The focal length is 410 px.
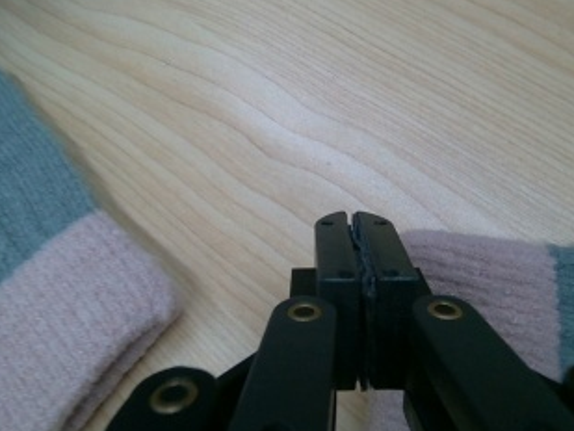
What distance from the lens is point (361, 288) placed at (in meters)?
0.077

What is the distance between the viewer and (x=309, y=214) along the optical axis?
0.506 feet

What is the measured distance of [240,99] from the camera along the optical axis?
0.581 ft

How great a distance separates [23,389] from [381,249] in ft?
0.391

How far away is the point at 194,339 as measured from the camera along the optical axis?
0.144 m

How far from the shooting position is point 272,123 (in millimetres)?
171

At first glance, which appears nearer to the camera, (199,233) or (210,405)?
(210,405)

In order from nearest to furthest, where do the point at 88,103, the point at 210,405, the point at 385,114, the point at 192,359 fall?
the point at 210,405 < the point at 192,359 < the point at 385,114 < the point at 88,103

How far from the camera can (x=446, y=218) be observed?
0.146 meters

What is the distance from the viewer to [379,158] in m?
0.158

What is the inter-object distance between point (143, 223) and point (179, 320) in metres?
0.041

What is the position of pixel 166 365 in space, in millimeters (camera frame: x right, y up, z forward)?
(-41, -52, 142)

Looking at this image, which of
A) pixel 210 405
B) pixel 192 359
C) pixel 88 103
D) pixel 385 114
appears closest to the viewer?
pixel 210 405

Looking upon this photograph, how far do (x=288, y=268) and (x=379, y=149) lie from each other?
0.196ft

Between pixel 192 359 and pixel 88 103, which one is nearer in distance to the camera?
pixel 192 359

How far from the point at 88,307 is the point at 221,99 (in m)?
0.098

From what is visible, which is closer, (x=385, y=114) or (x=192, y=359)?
(x=192, y=359)

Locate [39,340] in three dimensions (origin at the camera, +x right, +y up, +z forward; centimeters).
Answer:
(-7.8, -4.0, 13.2)

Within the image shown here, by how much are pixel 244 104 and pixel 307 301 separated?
0.404 feet

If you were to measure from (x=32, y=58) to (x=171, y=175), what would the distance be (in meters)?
0.100

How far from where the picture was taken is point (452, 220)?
0.478ft

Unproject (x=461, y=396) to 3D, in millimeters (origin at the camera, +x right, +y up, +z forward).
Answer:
(23, -24, 51)

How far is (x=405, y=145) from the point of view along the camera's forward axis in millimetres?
159
